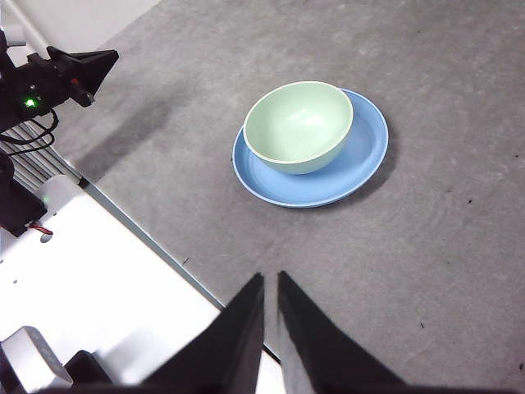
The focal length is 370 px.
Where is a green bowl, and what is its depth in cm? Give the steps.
Location: (298, 126)
Endpoints: (263, 161), (336, 88)
Size in pixels = √((336 − 263)² + (161 − 88)²) = 103 px
Physical size ≈ 13.2 cm
Distance = focal length × physical size / size in pixels = 370 × 13.2 / 103 = 47.4 cm
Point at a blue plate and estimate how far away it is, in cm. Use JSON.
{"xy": [320, 188], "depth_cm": 44.7}
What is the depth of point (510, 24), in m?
0.53
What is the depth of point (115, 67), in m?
0.72
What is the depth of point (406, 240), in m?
0.39
